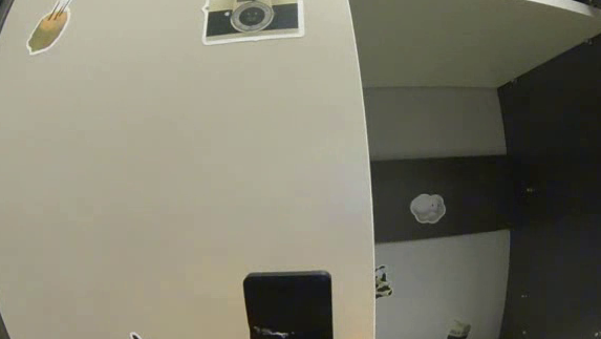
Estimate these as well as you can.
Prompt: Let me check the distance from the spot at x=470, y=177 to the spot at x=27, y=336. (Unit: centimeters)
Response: Looks like 50.6 centimeters.

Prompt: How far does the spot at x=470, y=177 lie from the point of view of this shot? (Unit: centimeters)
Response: Somewhere near 41.0 centimeters.

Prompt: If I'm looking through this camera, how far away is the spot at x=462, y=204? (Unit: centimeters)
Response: The spot at x=462, y=204 sits about 40.8 centimeters away.

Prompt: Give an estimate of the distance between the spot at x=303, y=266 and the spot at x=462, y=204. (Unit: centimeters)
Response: Roughly 34.3 centimeters in a straight line.

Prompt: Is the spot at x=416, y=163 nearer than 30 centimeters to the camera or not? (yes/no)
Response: no

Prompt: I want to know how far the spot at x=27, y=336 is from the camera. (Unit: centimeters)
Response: 14.4 centimeters or so.

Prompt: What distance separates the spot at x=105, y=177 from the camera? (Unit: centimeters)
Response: Close to 14.8 centimeters.

